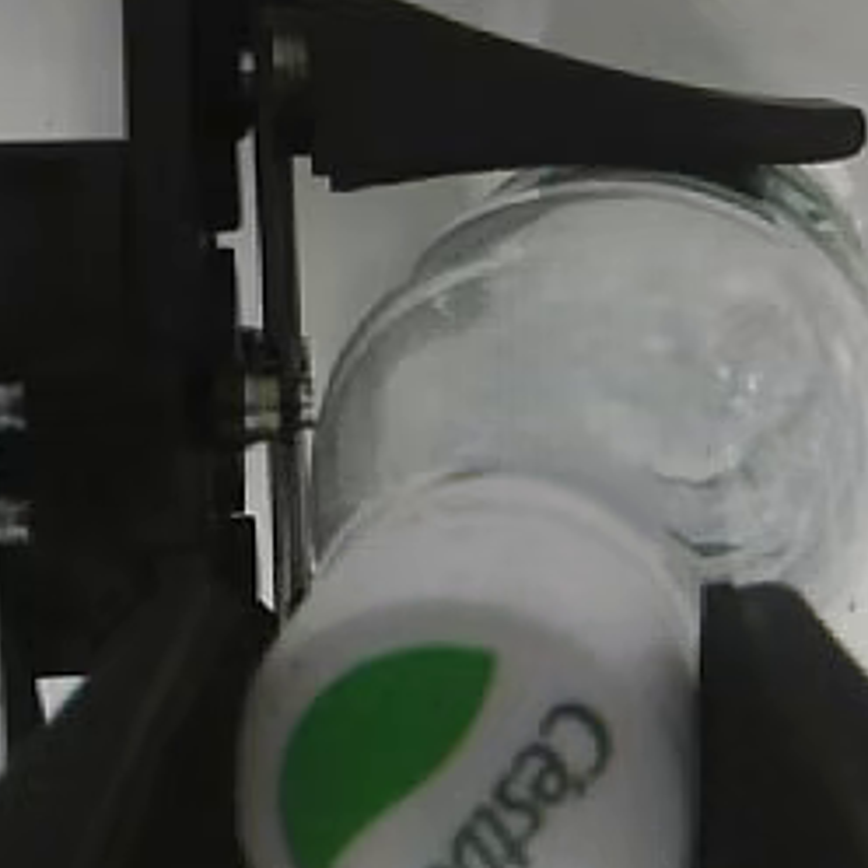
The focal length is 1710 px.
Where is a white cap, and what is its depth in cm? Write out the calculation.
Location: (470, 712)
Opposite edges: (243, 747), (694, 747)
Size in the image = 694 - 243 = 451 px
True size: about 3.0 cm
Depth = focal length * true size / size in the image = 1710 * 3.0 / 451 = 11.4 cm
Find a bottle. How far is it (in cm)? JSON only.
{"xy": [603, 414], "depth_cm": 18.6}
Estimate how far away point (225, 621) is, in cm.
11.1
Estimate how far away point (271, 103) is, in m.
0.20
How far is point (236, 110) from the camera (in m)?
0.20
